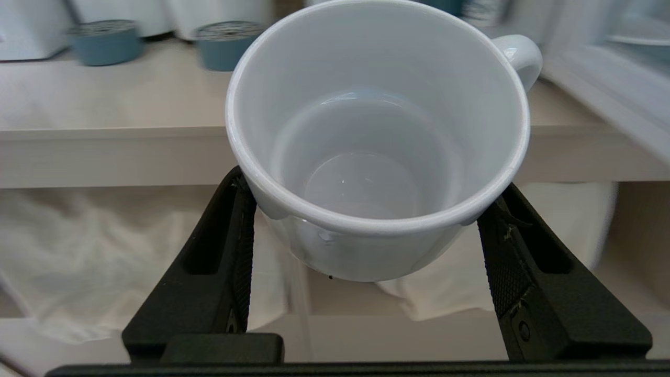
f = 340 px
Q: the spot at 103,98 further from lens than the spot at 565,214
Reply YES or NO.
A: NO
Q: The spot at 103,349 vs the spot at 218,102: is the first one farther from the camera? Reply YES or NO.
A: YES
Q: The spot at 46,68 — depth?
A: 23.7in
